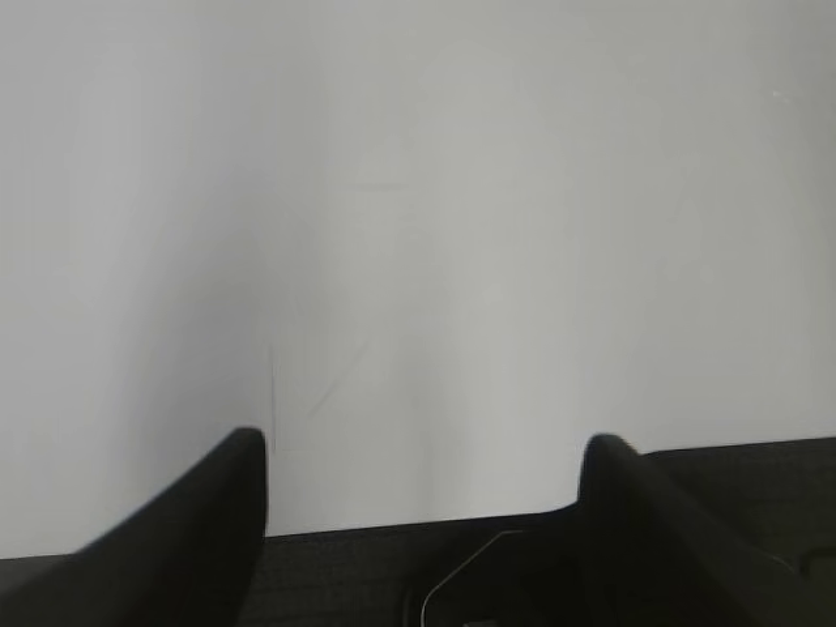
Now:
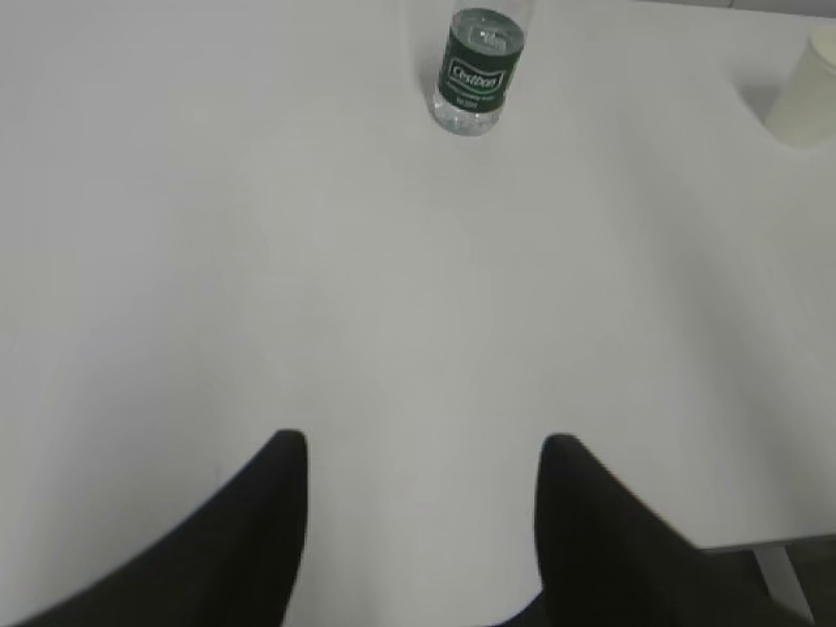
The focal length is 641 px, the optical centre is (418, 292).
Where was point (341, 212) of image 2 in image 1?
[390, 40]
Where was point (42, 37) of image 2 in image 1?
out of view
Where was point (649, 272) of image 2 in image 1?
[777, 107]
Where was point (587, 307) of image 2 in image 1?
[689, 160]
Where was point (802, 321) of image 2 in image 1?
out of view
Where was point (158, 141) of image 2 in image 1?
out of view
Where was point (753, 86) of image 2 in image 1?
out of view
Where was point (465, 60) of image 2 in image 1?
out of view
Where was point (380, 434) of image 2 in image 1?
[436, 324]
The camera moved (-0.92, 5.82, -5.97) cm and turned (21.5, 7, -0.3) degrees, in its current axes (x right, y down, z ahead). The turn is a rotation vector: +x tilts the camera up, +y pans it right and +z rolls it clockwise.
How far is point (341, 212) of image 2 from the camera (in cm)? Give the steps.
In image 1: (390, 40)
Lens distortion: small
Corrected for the turn = (390, 40) rotated by (-21.5, -7, 0.3) degrees = (315, 291)
Disparity in y = 291 − 212 = 79 px
Pixels from centre = 291 − 292 = -1 px
Depth = (focal length × move down − pixels from centre × move ahead) / disparity = (641 × 5.82 − (-1) × (-5.97)) / 79 = (3730.62 − 5.97) / 79 = 3724.65 / 79 = 47.1 cm
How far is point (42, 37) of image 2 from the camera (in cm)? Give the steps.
In image 1: out of view, so can't triangulate
Depth by eye ≈ 53.0 cm
